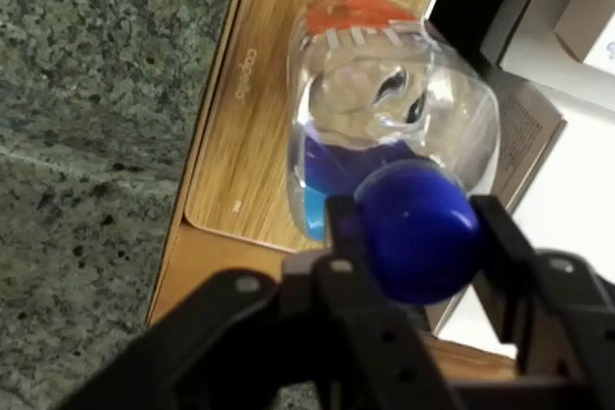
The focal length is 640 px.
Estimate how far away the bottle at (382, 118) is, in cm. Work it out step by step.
True size ≈ 6.6 cm
Opposite edges: (291, 118), (498, 118)
Apparent size = 498 - 291 = 207 px
Depth = focal length * true size / apparent size = 640 * 6.6 / 207 = 20.4 cm
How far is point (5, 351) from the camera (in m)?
0.499
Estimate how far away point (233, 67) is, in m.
0.342
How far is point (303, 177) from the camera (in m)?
0.208
